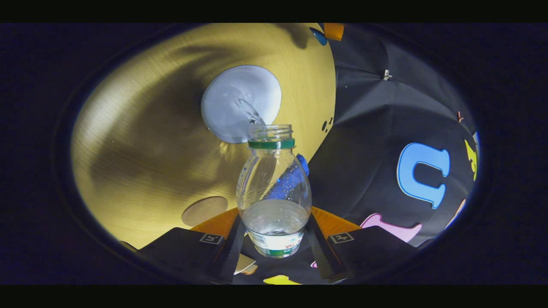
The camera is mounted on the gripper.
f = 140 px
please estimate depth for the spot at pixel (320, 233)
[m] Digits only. 0.086
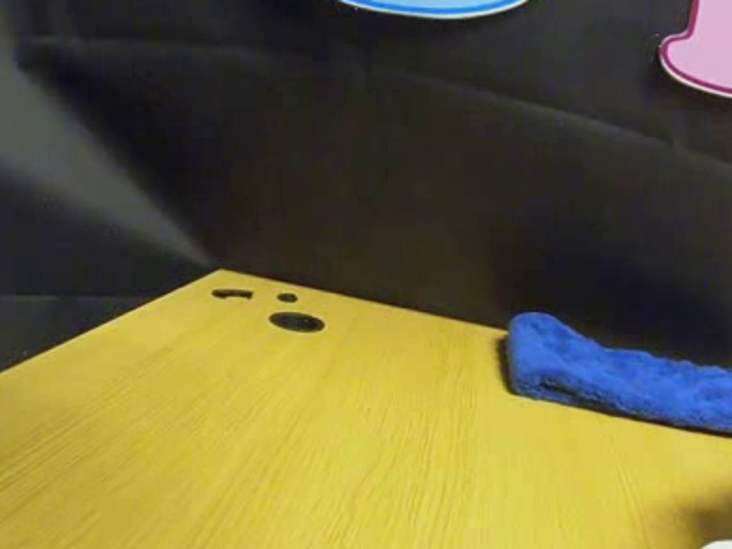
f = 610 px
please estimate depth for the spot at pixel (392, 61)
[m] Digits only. 0.560
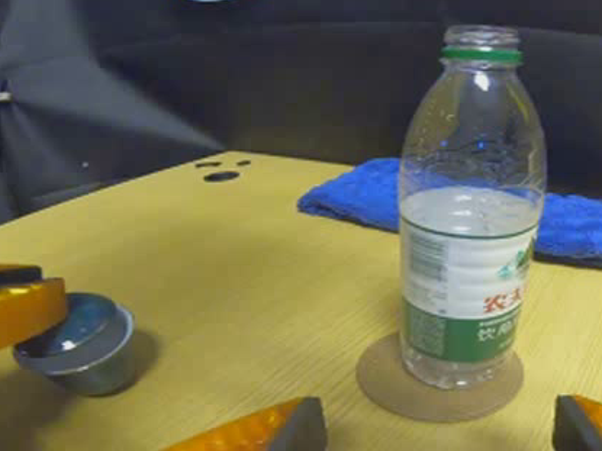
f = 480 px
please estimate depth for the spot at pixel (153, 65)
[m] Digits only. 0.748
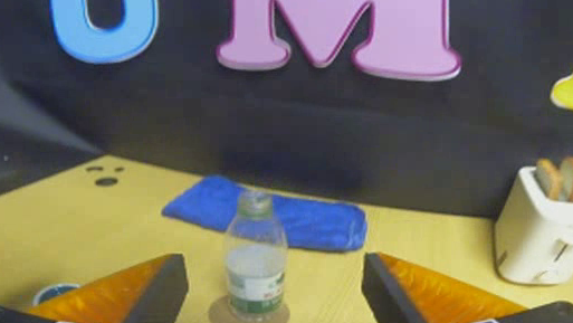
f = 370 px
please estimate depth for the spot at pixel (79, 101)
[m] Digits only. 0.684
